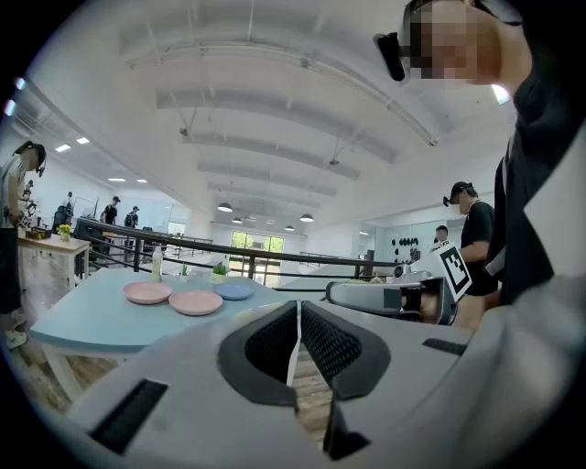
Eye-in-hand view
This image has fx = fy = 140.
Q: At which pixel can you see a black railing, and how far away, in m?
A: (275, 256), 1.46 m
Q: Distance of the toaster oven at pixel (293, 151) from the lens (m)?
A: not found
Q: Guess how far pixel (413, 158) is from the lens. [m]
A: 2.73
